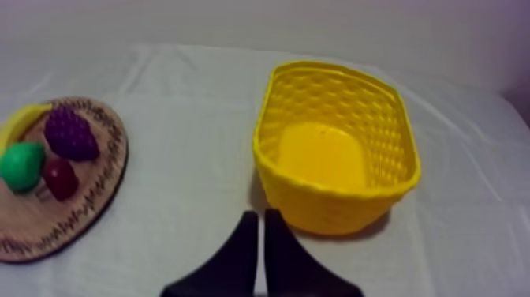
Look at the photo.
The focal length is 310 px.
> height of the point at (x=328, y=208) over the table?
7.3 centimeters.
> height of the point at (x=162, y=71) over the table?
0.0 centimeters.
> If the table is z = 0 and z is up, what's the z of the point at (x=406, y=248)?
0.0 centimeters.
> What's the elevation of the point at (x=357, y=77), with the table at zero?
9.8 centimeters.
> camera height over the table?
31.4 centimeters.
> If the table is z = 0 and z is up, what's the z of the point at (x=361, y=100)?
6.5 centimeters.
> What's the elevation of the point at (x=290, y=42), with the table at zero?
2.1 centimeters.
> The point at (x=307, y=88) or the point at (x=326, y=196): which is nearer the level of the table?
The point at (x=307, y=88).
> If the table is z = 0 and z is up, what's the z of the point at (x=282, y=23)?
6.2 centimeters.
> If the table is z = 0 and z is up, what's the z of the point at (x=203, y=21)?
5.4 centimeters.
